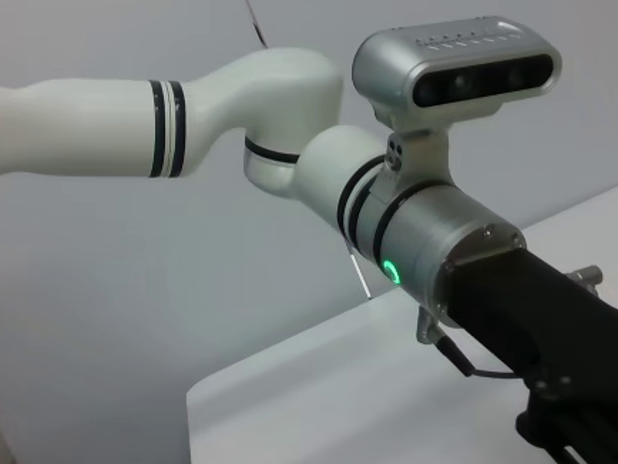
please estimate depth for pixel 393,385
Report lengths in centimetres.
68.1 cm, roughly.

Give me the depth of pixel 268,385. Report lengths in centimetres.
79.1 cm from the camera.

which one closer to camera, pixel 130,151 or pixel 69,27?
I'd say pixel 130,151.

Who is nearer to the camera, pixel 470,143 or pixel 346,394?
It's pixel 346,394.

